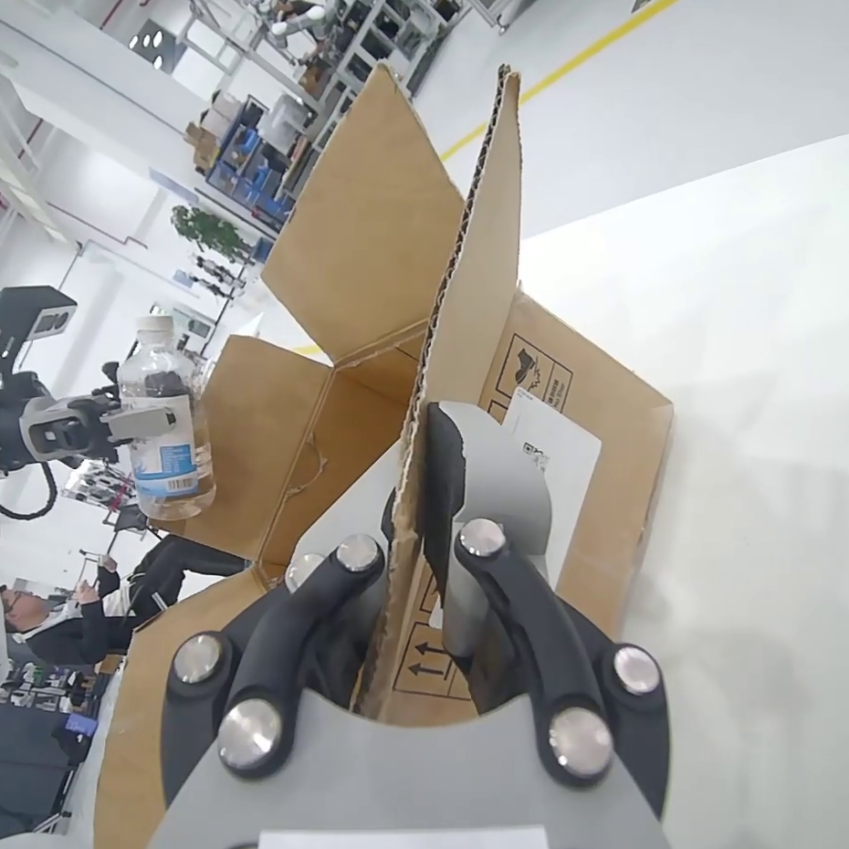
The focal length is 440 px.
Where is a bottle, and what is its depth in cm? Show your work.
Pixel: (172, 466)
Edges: (148, 316), (181, 518)
Span in pixels = sqrt((181 - 148)^2 + (518 - 316)^2) = 205 px
Actual span ≈ 17.7 cm
Distance = focal length * actual span / span in pixels = 440 * 17.7 / 205 = 38.0 cm
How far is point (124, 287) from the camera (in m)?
5.287
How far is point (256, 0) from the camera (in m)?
3.616
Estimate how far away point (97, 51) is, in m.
3.182
